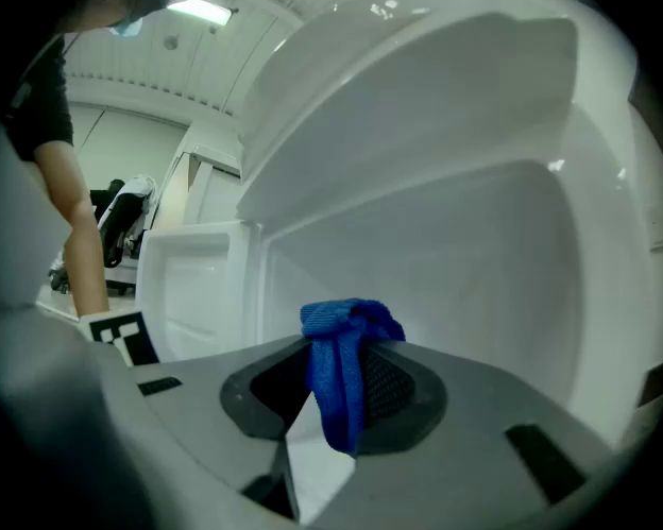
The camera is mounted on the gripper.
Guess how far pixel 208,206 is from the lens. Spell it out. fifty-three centimetres
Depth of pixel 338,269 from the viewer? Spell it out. twenty-three centimetres
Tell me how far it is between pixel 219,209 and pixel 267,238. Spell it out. fifty-five centimetres
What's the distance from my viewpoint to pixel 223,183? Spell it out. fifty-six centimetres
